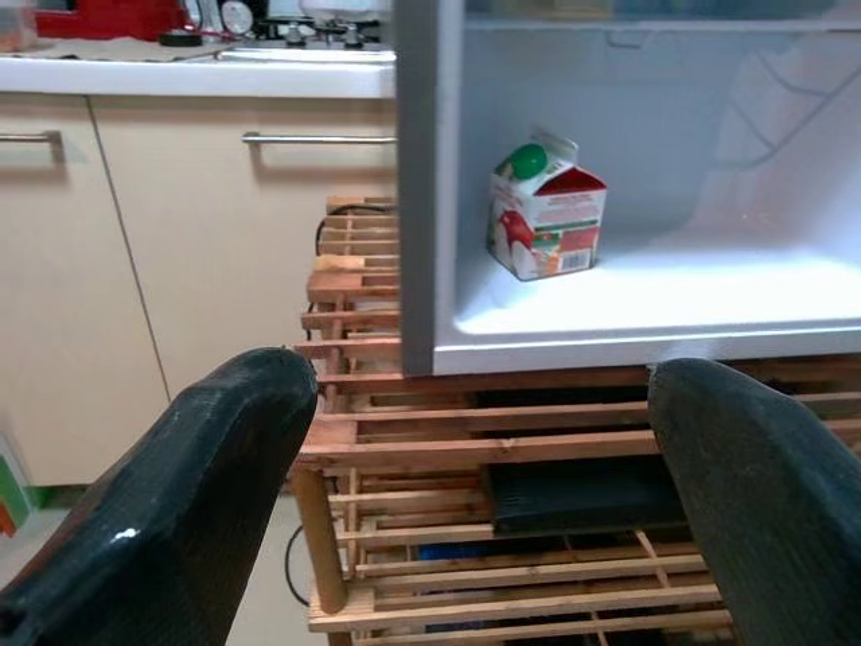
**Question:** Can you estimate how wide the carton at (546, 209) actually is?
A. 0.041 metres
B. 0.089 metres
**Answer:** B

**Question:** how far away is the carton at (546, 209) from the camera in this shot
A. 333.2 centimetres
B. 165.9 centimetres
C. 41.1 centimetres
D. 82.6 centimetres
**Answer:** C

